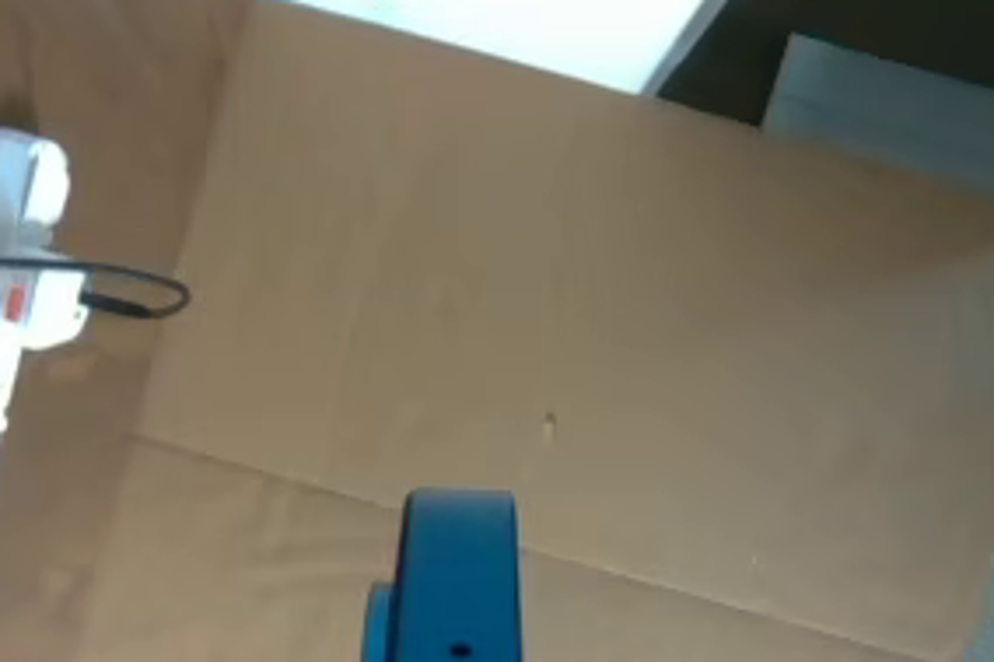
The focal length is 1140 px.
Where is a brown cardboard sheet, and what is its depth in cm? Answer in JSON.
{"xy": [635, 313], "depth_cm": 100.4}
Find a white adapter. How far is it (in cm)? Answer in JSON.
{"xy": [15, 306], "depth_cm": 59.2}
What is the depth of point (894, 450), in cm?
99.5
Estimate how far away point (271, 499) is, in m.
1.046
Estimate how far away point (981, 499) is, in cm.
99.2
